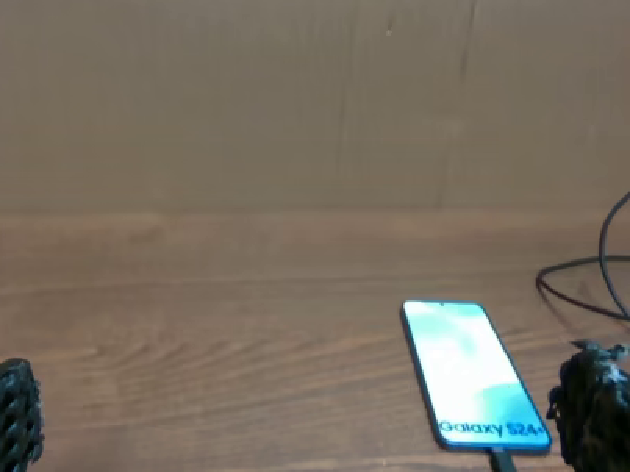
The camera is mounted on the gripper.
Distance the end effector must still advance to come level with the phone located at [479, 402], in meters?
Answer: 0.193 meters in the pointing direction.
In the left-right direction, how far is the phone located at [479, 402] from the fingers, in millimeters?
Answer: Close to 139 millimeters to the right.
